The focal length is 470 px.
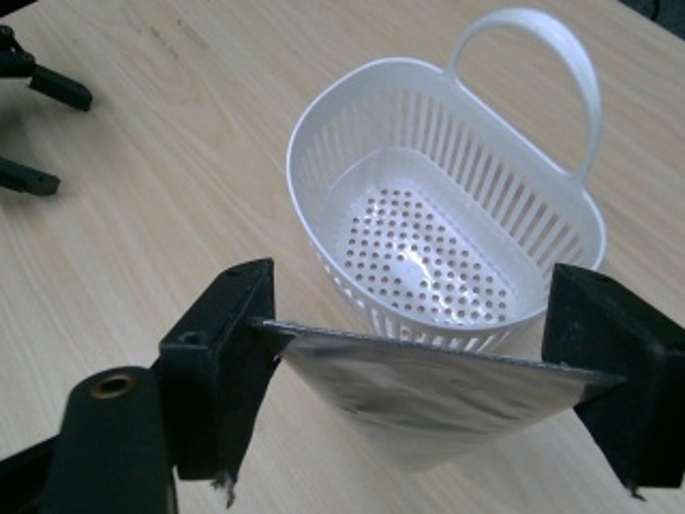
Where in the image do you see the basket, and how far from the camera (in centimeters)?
[341,133], 27.8 centimeters

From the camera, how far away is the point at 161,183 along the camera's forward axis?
1.176 feet

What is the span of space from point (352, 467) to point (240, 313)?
21.4 centimetres

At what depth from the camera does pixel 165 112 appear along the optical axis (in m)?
0.39

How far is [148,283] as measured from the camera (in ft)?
1.06

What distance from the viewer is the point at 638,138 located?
34.1 cm

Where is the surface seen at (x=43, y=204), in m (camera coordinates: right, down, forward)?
(-0.224, -0.039, 0.358)

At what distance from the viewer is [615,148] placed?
1.111 feet

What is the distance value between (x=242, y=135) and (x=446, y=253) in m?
0.19

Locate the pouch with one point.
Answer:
[427,392]

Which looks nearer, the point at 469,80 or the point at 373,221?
the point at 373,221

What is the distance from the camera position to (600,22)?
39.6 cm

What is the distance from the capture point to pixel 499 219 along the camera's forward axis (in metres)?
0.28

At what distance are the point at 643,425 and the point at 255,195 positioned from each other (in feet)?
1.01

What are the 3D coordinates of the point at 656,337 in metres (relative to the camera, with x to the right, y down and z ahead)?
(0.047, 0.012, 0.067)

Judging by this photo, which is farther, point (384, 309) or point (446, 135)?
point (446, 135)

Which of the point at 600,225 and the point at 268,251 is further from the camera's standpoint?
the point at 268,251

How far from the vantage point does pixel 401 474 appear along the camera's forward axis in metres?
0.26

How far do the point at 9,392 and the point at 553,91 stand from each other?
1.449 ft
